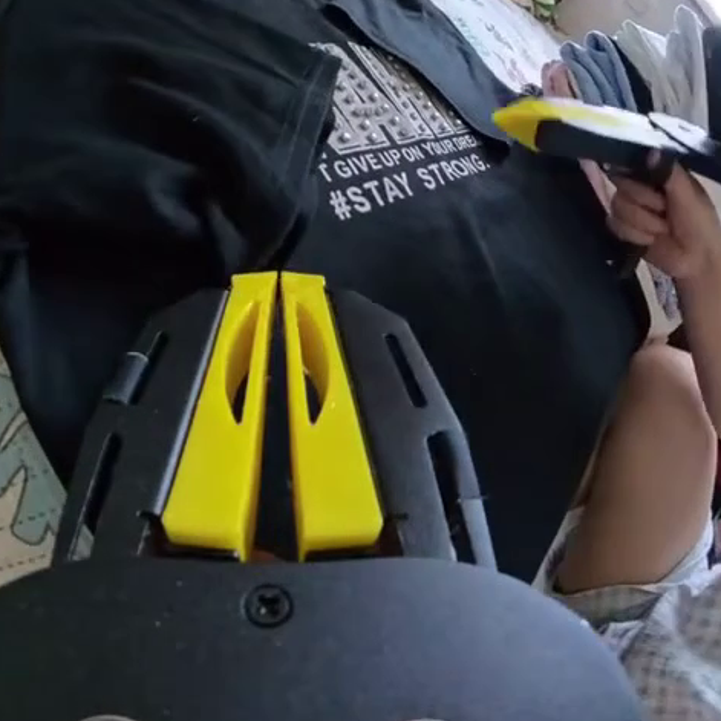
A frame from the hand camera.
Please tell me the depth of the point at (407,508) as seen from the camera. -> Looks like 7.1 centimetres.
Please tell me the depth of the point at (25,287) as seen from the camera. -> Looks like 13.1 centimetres.
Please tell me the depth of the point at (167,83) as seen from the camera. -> Looks like 17.2 centimetres.
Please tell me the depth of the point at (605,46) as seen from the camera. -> Looks like 42.0 centimetres.
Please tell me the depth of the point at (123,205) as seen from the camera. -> Looks like 14.5 centimetres.
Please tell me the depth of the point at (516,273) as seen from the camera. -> Looks like 31.1 centimetres.
